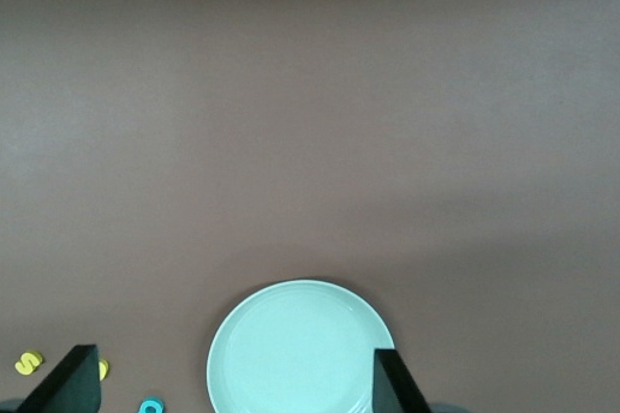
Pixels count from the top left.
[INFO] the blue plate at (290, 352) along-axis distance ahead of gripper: 12.6 inches
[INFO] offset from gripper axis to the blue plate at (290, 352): 1.4 inches right / 6.0 inches down
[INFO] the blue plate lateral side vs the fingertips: right
